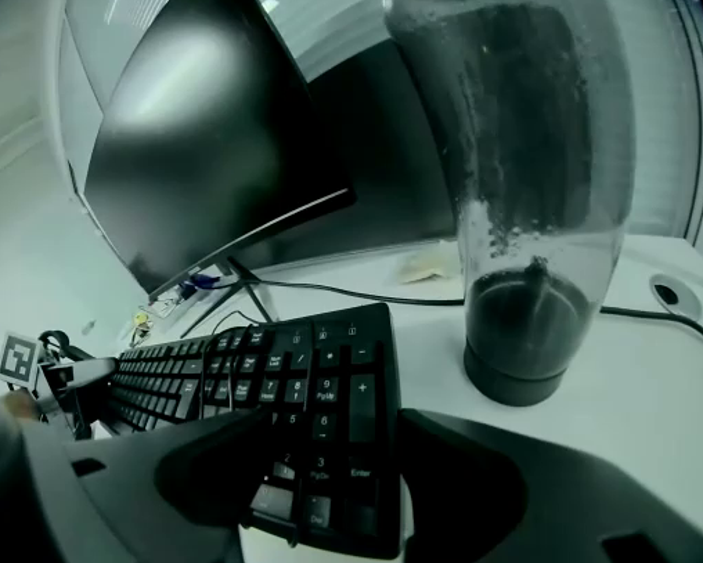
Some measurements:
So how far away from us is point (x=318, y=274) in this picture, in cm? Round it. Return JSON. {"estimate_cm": 35}
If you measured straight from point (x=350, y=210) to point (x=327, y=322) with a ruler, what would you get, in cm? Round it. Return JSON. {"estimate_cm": 23}
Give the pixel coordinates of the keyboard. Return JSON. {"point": [324, 418]}
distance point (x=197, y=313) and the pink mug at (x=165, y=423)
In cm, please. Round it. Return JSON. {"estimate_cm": null}
